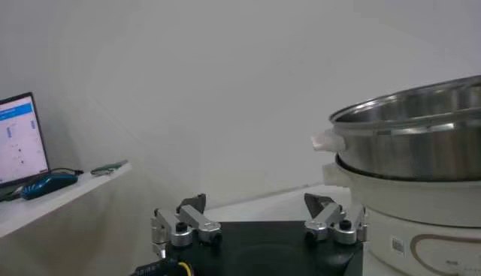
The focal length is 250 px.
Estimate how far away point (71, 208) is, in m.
0.829
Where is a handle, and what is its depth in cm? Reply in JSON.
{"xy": [328, 142], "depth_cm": 37.5}
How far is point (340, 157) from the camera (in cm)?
40.1
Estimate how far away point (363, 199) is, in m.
0.357
